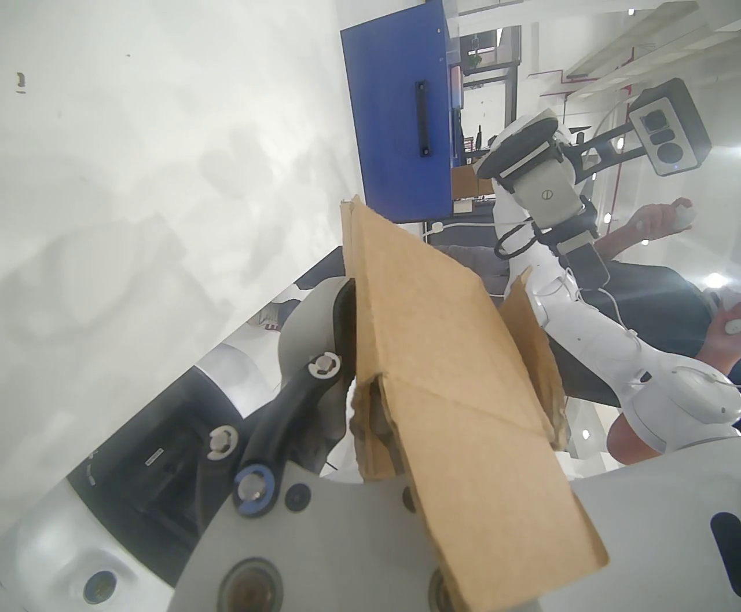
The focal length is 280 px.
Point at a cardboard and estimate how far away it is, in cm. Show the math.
Location: (464, 184)
Endpoints: (469, 164), (473, 197)
Size in the image = √((473 - 469)² + (197 - 164)²) = 33 px
Real size ≈ 8.5 cm
Distance from the camera = focal length · real size / size in the image = 280 · 8.5 / 33 = 72.1 cm
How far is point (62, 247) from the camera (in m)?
0.152
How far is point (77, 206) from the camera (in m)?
0.158
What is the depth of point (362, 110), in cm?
57.9
